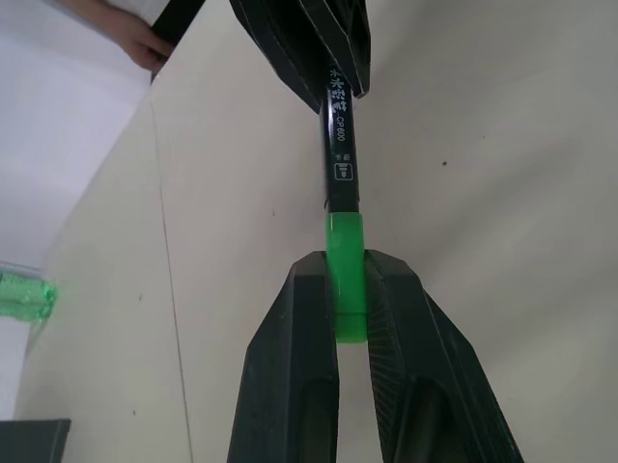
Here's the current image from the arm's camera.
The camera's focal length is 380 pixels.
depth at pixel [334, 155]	11 cm.
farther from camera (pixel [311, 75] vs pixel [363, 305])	Pixel [311, 75].
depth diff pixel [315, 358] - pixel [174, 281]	-28 cm.
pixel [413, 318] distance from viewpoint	7 cm.
